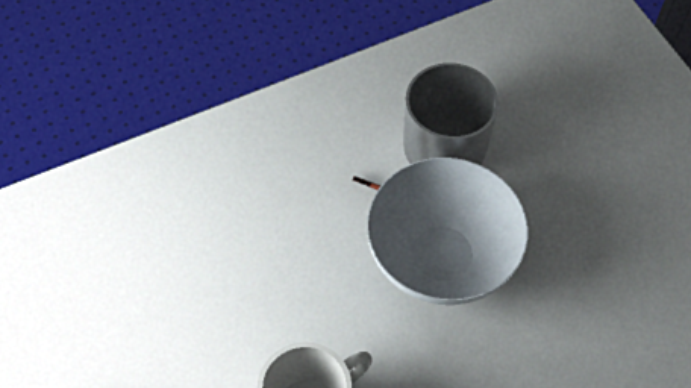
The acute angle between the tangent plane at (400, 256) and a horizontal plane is 35 degrees.
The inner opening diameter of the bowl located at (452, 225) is 5.8 inches.
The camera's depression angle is 60 degrees.
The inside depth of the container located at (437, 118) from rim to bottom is 3.2 inches.
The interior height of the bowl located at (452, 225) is 2.2 inches.
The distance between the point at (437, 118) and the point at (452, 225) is 5.1 inches.
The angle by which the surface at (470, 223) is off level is 34 degrees.
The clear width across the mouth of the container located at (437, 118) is 3.3 inches.
